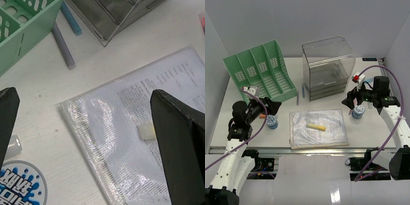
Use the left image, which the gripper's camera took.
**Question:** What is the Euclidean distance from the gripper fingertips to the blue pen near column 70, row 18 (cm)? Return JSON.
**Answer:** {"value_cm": 30.1}

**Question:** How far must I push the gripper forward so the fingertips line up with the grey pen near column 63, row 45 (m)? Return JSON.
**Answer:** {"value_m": 0.199}

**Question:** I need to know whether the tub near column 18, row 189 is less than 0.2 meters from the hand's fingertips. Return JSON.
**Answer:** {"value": true}

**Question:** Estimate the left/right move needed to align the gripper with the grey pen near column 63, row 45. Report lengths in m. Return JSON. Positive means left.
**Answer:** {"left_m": 0.042}

